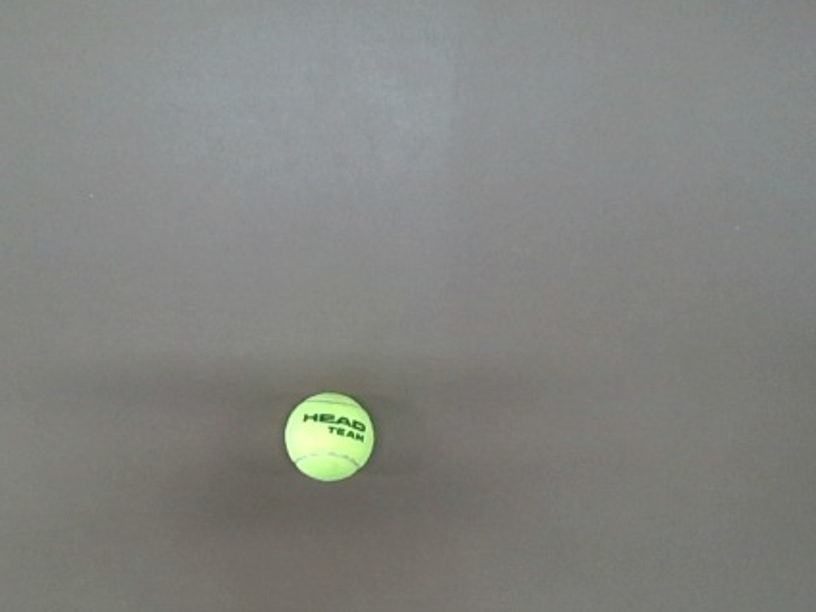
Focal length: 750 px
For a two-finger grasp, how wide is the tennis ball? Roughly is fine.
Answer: 7 centimeters
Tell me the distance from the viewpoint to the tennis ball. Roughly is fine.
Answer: 54 centimeters
